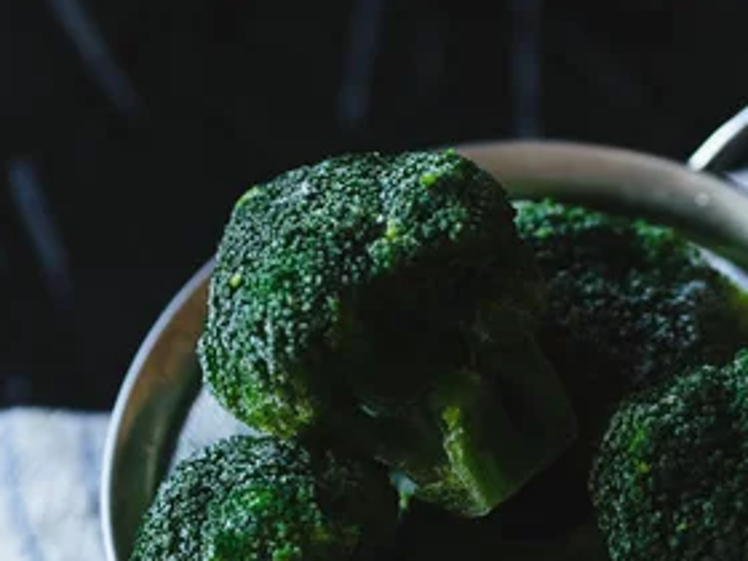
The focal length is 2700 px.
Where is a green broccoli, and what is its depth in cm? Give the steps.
Position in the image: (388, 324)
Opposite edges: (239, 201), (554, 458)
Apparent span = √((554 - 239)² + (458 - 201)²) = 407 px
Real span ≈ 8.5 cm
Distance = focal length · real span / apparent span = 2700 · 8.5 / 407 = 56.4 cm
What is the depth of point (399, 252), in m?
0.550
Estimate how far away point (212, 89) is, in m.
0.815
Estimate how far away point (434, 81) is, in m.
0.823
